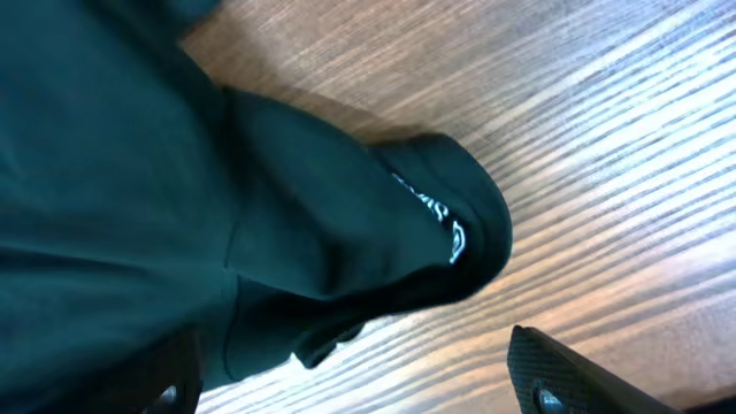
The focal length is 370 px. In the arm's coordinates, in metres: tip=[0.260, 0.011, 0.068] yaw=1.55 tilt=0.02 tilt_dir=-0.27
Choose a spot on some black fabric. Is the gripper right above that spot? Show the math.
Black fabric: at (202, 213)
Going straight down, the gripper lands at: (366, 215)
Error right in the picture ≈ -0.070 m
Error up in the picture ≈ 0.000 m
Picture right, in the arm's axes = (cos(yaw), sin(yaw)) = (cos(1.55), sin(1.55)) = (0.021, 1.000)
Picture up, in the arm's axes = (-sin(yaw), cos(yaw)) = (-1.000, 0.021)
Move = error right * picture right + error up * picture up = -0.070 * (0.021, 1.000) + 0.000 * (-1.000, 0.021) = (-0.001, -0.070) m
Target = tip + move = (0.260, 0.011) + (-0.001, -0.070) = (0.259, -0.059) m
Distance to move = sqrt((-0.001)^2 + (-0.070)^2) = 0.070 m
Lined up (within 0.02 m)? 0.070 >= 0.02, so no
